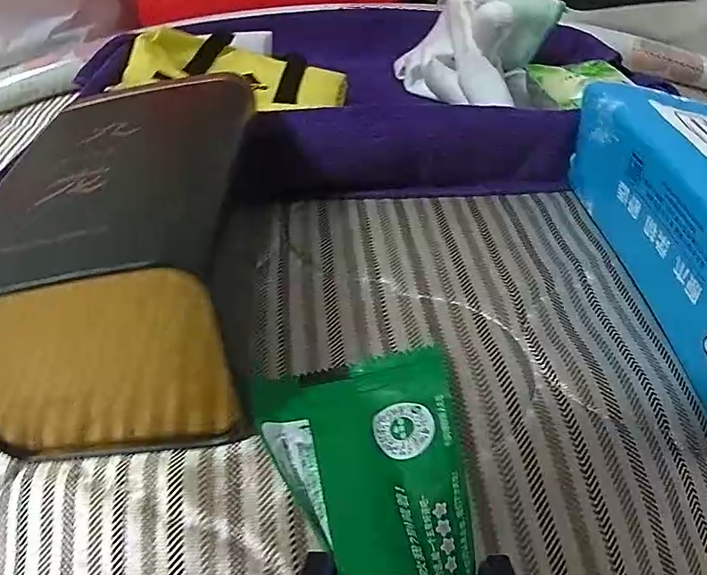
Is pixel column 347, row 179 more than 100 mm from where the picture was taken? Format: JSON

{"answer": true}

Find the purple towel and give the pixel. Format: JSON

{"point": [407, 133]}

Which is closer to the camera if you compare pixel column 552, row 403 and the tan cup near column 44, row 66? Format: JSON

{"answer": null}

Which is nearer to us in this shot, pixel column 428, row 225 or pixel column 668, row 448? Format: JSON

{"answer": "pixel column 668, row 448"}

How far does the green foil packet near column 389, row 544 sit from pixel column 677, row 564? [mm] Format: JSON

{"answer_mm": 81}

